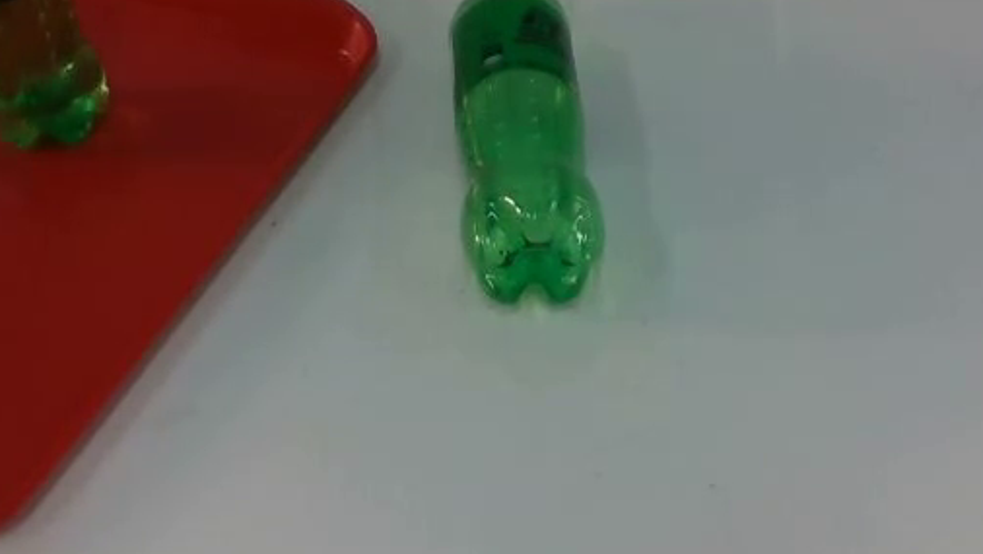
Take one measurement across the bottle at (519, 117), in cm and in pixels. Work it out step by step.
Real size ≈ 5.6 cm
Edges: (458, 121), (582, 113)
Apparent size = √((582 - 458)² + (121 - 113)²) = 124 px
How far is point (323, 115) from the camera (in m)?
0.589
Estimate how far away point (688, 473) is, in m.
0.452
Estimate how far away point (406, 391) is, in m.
0.485
